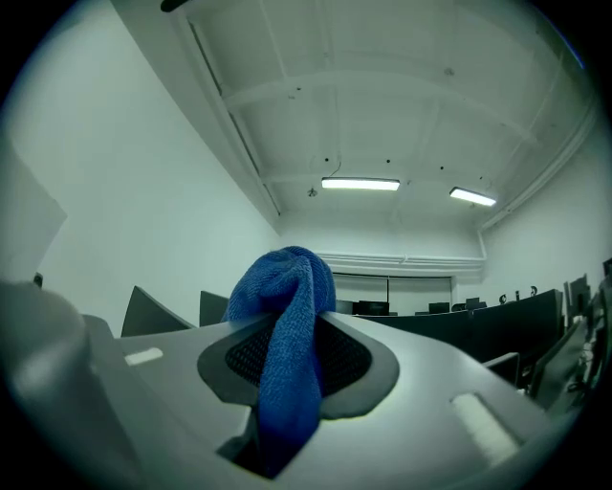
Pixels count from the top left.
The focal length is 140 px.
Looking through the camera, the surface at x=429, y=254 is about 256 cm away.
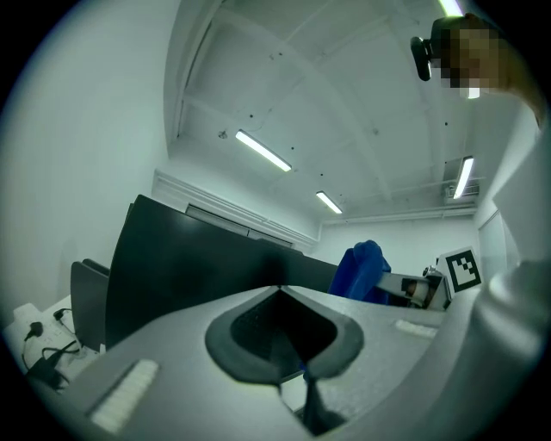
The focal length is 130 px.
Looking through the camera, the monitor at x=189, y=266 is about 16 cm away.
